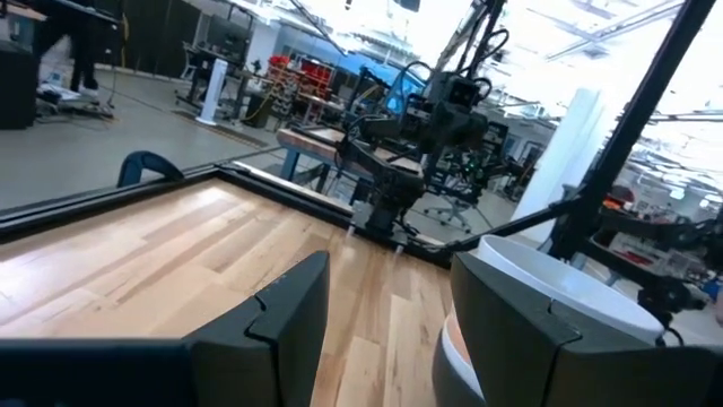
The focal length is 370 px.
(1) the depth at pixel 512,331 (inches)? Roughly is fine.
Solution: 3 in
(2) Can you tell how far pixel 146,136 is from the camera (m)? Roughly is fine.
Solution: 3.83 m
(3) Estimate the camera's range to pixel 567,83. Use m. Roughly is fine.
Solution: 4.81 m
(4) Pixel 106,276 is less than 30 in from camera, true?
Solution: yes
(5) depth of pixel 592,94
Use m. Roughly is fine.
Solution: 4.04 m
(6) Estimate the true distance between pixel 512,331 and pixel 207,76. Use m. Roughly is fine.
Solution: 6.01 m
